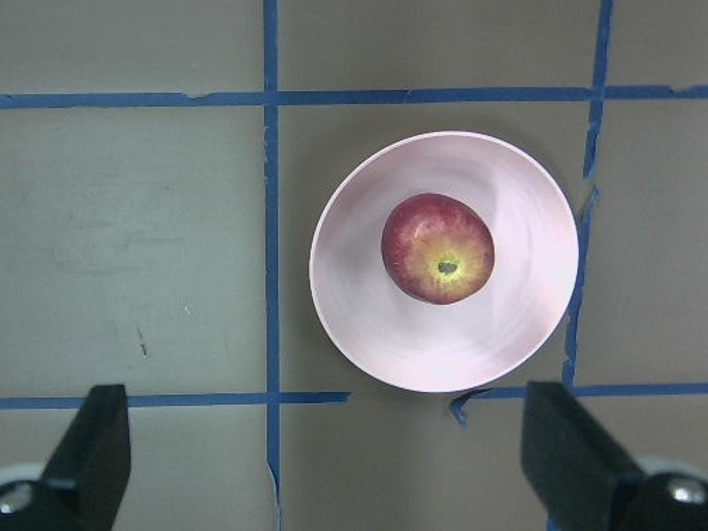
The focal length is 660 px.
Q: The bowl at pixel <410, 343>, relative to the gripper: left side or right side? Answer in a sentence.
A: To line up with the bowl at pixel <410, 343>, the gripper must shift right.
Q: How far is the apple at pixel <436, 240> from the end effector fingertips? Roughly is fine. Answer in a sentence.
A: Measured from the fingertips, the apple at pixel <436, 240> is 283 millimeters away.
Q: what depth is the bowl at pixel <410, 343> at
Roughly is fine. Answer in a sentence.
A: Along the camera's viewing axis, the bowl at pixel <410, 343> is 512 millimeters out.
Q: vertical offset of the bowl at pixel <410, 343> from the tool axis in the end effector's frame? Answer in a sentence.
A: The up/down offset of the bowl at pixel <410, 343> from the tool axis, in the gripper frame, is 114 millimeters down.
